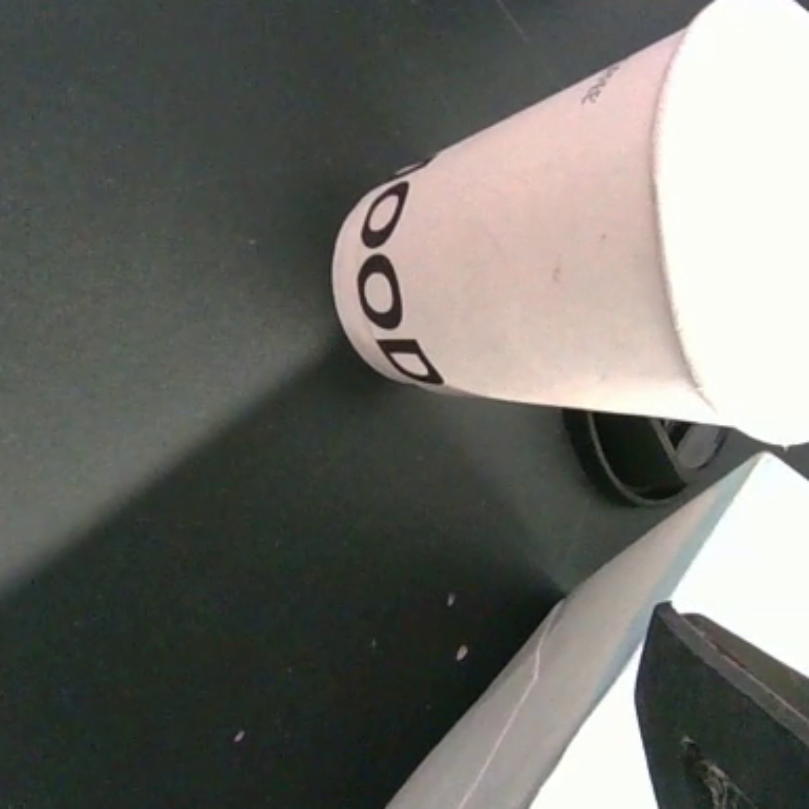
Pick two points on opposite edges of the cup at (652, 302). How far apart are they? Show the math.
Real size ~ 7.5 cm
Edges: (543, 102), (719, 424)
Apparent size = sqrt((719 - 543)**2 + (424 - 102)**2) = 367 px
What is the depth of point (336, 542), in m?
0.230
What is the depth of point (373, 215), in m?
0.219
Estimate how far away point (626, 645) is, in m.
0.176
